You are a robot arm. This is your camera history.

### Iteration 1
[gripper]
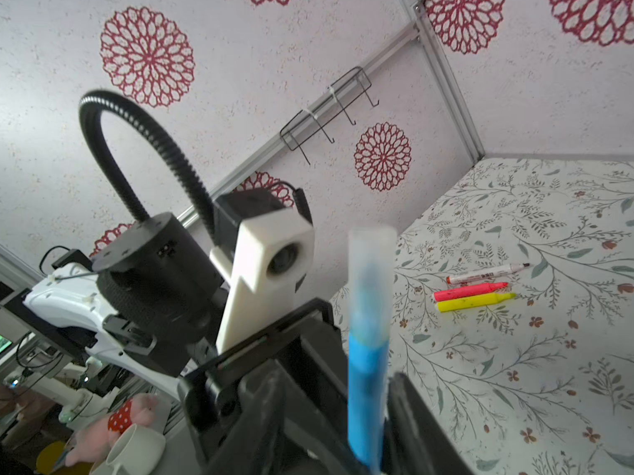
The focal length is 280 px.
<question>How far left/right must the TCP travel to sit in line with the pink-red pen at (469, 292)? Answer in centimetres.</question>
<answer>Right by 22.6 cm</answer>

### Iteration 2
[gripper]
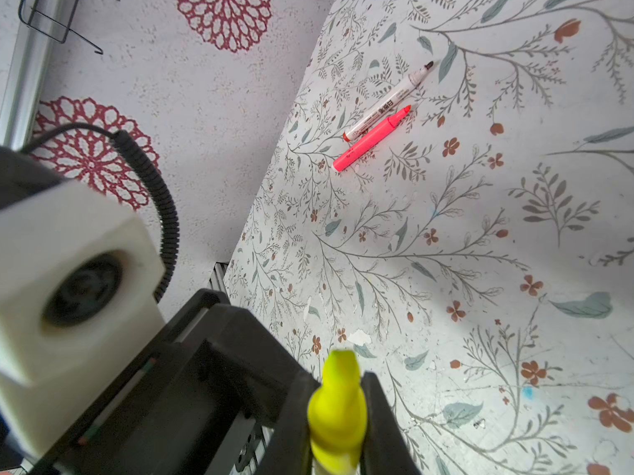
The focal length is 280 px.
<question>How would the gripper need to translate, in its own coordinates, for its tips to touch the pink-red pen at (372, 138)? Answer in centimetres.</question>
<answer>Right by 4.6 cm, up by 3.0 cm and forward by 27.5 cm</answer>
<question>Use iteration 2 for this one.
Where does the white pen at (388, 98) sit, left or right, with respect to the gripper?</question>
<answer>Right</answer>
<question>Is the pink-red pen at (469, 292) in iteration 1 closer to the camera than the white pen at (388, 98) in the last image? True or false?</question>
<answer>False</answer>
